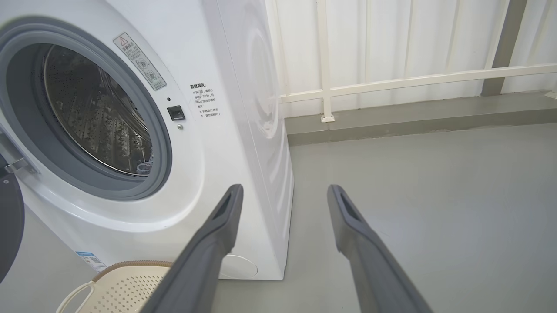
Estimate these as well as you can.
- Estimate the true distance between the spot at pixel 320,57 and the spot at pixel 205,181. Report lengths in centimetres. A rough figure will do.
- The distance is about 86 cm.
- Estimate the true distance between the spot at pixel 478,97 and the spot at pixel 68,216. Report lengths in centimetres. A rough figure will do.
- The distance is about 172 cm.
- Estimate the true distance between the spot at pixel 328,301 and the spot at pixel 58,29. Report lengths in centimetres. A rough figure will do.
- The distance is about 68 cm.
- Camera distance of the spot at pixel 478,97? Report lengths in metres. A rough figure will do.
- Its depth is about 1.09 m.
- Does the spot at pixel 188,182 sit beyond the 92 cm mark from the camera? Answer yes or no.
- No
